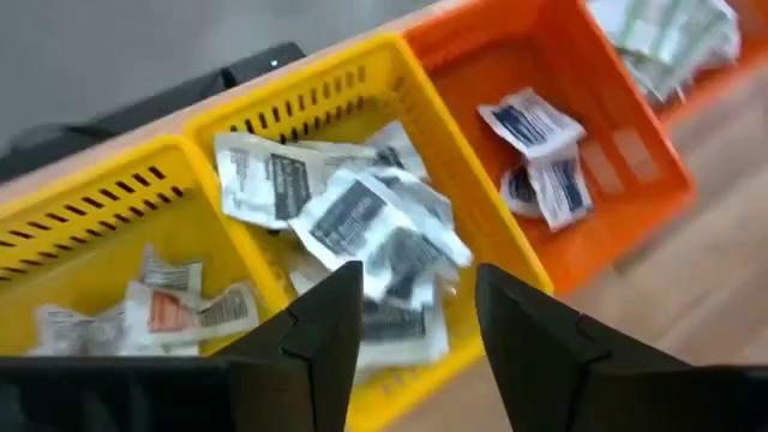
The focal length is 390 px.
Prompt: distance gripper fingertips→the orange tray at x=497, y=47, in cm? A rough figure will do. Format: JSON
Response: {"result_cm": 20}

Prompt: Need the vertical delta between the gripper's pointing axis and the yellow tray at x=364, y=88 in end-effector coordinates. Give it in cm. A rough figure will do. Format: JSON Use signs: + is up.
Response: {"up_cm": 5}

Prompt: Is the yellow tray at x=364, y=88 right of the gripper or left of it? Format: JSON
Response: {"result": "left"}

